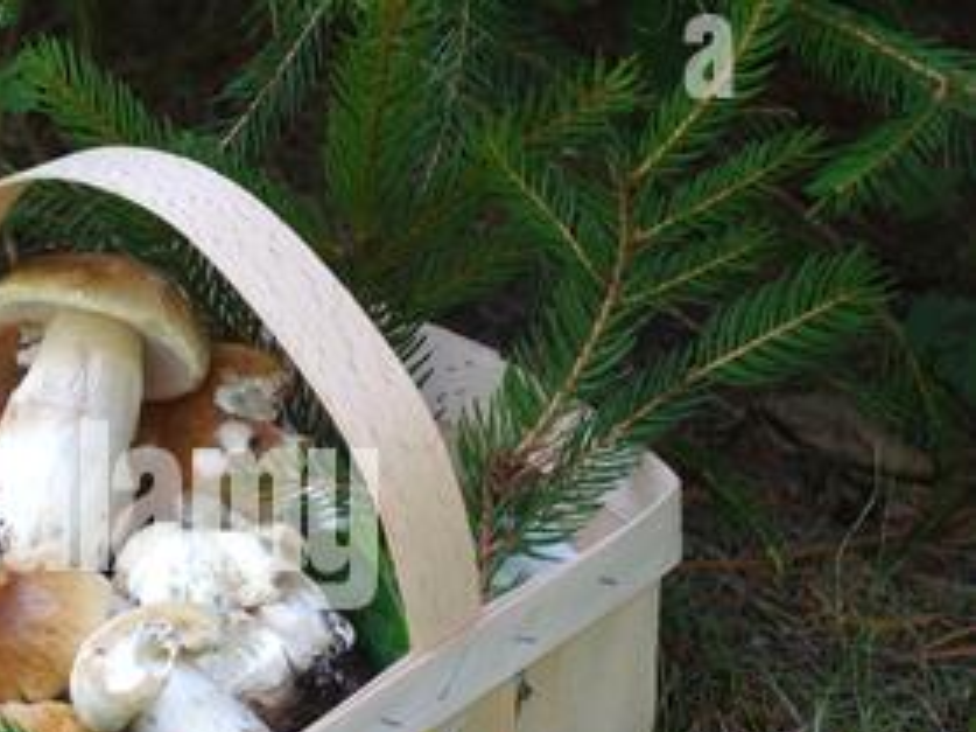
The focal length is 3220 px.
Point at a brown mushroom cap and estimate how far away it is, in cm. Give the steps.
Pixel: (113, 302)
Endpoints: (8, 274), (208, 348)
Span in the image = √((208 − 8)² + (348 − 274)²) = 213 px
Physical span ≈ 8.7 cm
Distance from the camera = focal length × physical span / span in the image = 3220 × 8.7 / 213 = 131.5 cm
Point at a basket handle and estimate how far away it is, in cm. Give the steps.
Pixel: (288, 323)
Endpoints: (8, 176), (477, 576)
Span in the image = √((477 − 8)² + (576 − 176)²) = 616 px
Physical span ≈ 22.6 cm
Distance from the camera = focal length × physical span / span in the image = 3220 × 22.6 / 616 = 118.1 cm
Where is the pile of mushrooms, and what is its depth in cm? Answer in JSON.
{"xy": [71, 551], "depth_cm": 132.4}
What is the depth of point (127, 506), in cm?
134.6
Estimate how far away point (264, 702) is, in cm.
126.1
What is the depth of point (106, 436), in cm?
132.6
